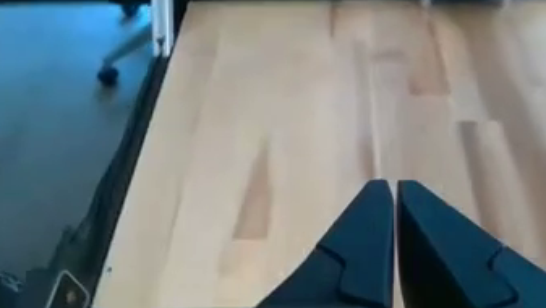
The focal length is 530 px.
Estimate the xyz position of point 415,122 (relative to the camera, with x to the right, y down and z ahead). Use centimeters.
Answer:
(14.7, -3.2, 52.5)

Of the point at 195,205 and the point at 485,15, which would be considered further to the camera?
the point at 485,15

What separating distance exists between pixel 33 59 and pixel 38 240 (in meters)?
0.797

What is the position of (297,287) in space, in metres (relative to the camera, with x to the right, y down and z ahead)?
(0.003, 0.016, 0.065)

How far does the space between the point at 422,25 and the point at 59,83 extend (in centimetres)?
156.3

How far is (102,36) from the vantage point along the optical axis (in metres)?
2.048

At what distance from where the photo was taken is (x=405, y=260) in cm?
8.8

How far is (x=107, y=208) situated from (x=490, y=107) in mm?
386

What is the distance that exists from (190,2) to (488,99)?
400 millimetres

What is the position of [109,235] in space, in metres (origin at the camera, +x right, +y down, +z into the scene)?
(-0.137, 0.068, 0.482)

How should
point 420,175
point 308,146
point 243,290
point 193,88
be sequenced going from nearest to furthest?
point 243,290 → point 420,175 → point 308,146 → point 193,88

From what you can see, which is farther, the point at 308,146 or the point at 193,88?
the point at 193,88

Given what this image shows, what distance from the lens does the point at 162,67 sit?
0.618 m

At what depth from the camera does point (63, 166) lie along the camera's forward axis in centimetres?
165.0

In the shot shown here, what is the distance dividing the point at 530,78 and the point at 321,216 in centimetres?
28.8

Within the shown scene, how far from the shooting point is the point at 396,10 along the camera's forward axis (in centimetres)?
64.8

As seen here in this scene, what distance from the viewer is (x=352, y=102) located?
55.1 centimetres

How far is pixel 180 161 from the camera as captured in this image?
52.6 centimetres

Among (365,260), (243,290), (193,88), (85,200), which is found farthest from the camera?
(85,200)

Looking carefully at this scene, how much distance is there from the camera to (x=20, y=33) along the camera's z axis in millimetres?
2113

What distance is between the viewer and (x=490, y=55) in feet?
1.886

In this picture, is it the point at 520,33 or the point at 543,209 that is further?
the point at 520,33

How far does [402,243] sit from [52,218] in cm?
157.6
